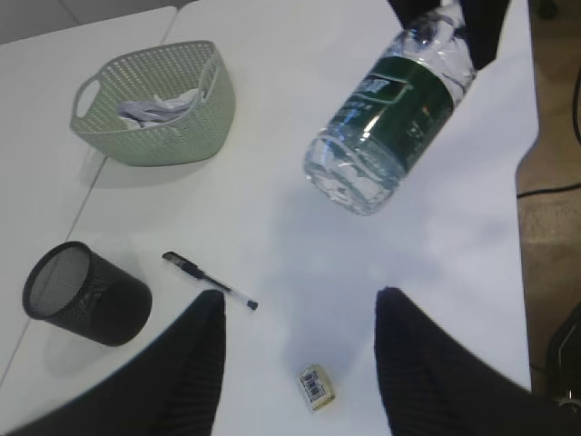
How far should the end effector advance along its axis to be level with the bottle? Tell me briefly.
Answer: Still 120 millimeters.
is the bottle on the gripper's right side
Answer yes or no.
Answer: yes
In the camera on the hand, the bottle is how much up or down from the gripper center line? Tell me briefly.
Answer: 12 millimeters up in the tool frame.
